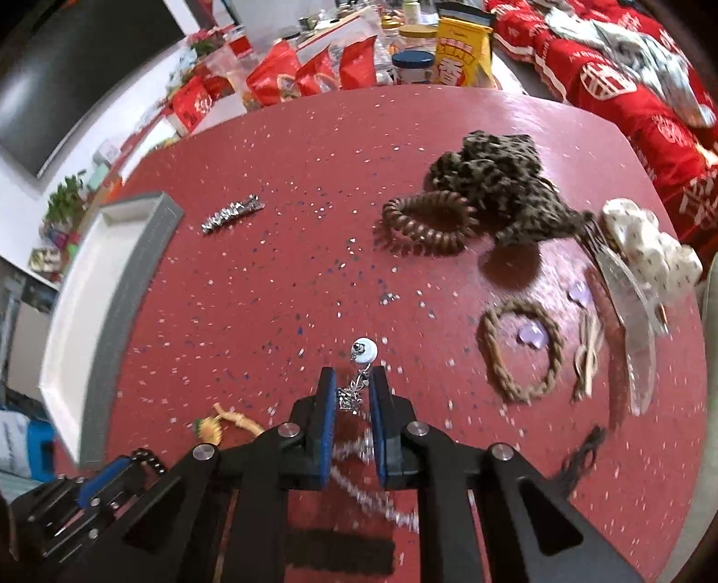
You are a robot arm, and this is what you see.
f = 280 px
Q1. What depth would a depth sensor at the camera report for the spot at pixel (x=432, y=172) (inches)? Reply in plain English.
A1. Looking through the camera, the spot at pixel (x=432, y=172) is about 7.5 in away.

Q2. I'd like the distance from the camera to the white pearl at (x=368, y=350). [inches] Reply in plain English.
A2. Relative to the camera, the white pearl at (x=368, y=350) sits at a depth of 5.3 in.

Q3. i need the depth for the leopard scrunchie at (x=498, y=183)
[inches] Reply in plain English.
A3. The distance between the lens and the leopard scrunchie at (x=498, y=183) is 5.6 in.

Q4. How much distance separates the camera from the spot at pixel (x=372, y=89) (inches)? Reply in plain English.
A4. Looking through the camera, the spot at pixel (x=372, y=89) is about 10.5 in away.

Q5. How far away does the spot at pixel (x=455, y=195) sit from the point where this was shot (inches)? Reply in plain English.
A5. The spot at pixel (x=455, y=195) is at a depth of 6.2 in.

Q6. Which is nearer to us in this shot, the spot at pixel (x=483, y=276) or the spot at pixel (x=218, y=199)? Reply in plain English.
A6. Between the spot at pixel (x=483, y=276) and the spot at pixel (x=218, y=199), the one more in the foreground is the spot at pixel (x=483, y=276).

